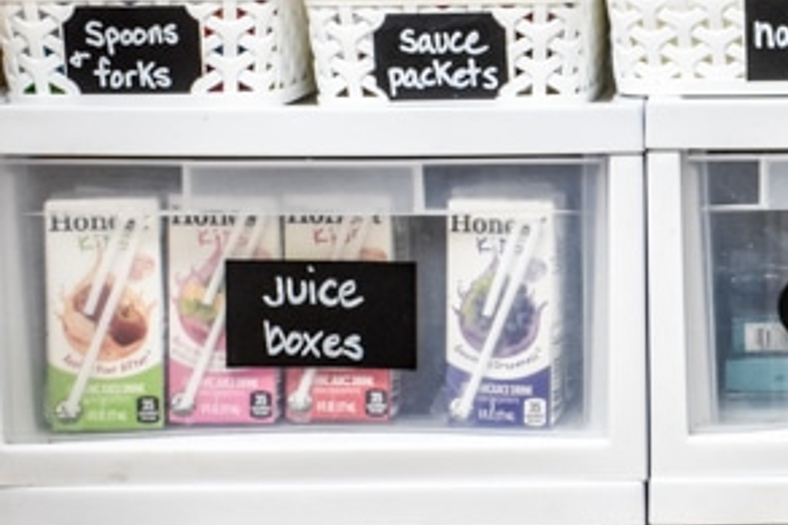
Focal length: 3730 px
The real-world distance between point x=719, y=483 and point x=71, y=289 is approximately 0.3 m.
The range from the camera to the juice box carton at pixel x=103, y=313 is 1.8 m.
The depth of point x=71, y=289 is 1.8 m.
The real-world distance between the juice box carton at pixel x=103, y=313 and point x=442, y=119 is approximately 0.2 m.
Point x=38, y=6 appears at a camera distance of 1.8 m.
